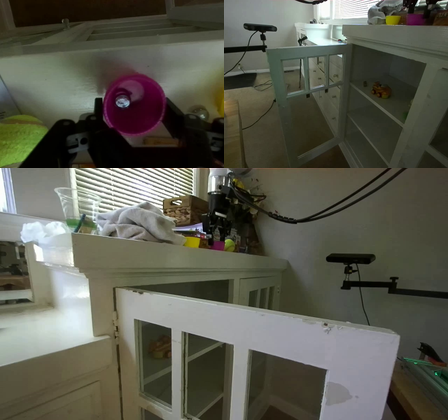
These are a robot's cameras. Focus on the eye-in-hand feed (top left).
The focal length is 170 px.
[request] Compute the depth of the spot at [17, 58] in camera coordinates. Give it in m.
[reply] roughly 0.163 m
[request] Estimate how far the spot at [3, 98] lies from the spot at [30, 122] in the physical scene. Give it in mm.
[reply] roughly 46 mm
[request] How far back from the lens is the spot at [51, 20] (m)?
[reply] roughly 1.158 m
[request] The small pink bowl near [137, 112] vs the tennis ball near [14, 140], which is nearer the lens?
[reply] the tennis ball
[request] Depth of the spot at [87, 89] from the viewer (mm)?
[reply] roughly 180 mm
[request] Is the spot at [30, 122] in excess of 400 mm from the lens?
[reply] no
